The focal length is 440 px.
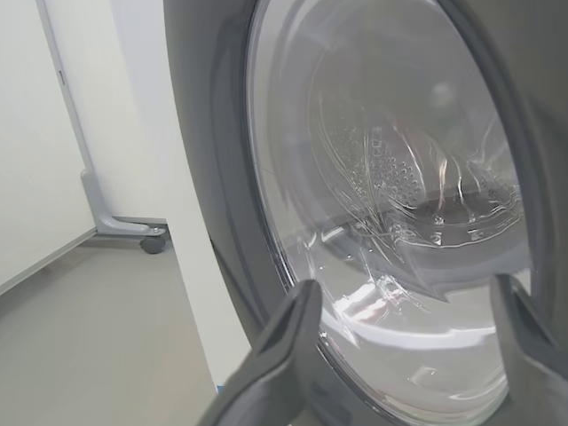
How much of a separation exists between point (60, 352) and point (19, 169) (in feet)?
1.47

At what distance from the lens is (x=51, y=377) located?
904mm

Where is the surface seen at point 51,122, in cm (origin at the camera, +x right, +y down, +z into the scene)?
(-55.4, -21.8, 124.2)

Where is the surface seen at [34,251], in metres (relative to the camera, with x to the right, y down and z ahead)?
(-0.582, 0.095, 1.201)

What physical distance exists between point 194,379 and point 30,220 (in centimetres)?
61.9

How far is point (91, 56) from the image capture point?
3.964ft

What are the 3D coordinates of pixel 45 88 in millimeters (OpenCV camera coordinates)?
(-556, -296, 1217)

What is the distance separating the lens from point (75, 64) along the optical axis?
4.040 feet

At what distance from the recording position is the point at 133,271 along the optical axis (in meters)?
1.26

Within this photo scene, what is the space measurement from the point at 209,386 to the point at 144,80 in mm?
554

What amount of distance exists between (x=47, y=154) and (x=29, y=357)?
1.642 feet

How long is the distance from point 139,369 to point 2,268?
1.482 feet

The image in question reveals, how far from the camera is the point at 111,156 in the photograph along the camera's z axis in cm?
131.2

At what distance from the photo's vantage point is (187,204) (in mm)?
527

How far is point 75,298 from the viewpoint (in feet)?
3.80

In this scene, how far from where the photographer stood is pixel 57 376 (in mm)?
902

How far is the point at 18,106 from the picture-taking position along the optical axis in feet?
3.78
